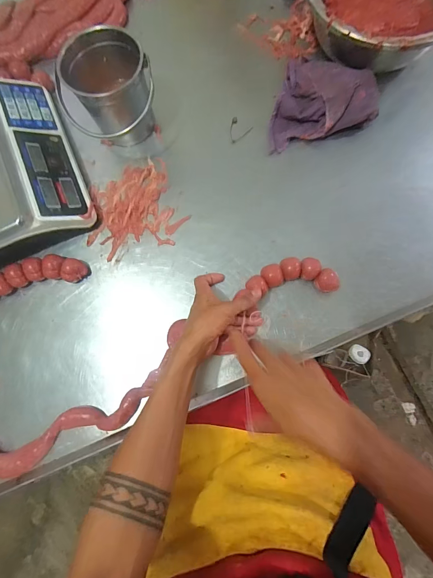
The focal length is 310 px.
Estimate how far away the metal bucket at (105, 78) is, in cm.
53.7
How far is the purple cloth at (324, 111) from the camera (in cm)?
56.3
